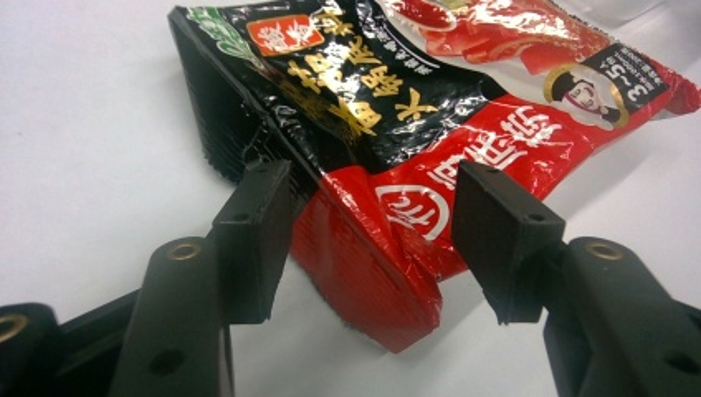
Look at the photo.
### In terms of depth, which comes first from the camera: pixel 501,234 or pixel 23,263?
It looks like pixel 501,234 is nearer.

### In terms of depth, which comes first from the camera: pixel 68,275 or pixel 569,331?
It looks like pixel 569,331 is nearer.

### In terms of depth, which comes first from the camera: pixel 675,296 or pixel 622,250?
It looks like pixel 622,250 is nearer.

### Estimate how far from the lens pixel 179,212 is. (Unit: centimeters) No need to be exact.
12 cm.

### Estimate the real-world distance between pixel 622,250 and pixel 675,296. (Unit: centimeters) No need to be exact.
12 cm or so.

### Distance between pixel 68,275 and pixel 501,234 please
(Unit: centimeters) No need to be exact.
My estimate is 12 cm.

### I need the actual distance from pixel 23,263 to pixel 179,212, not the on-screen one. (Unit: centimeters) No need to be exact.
Somewhere around 4 cm.

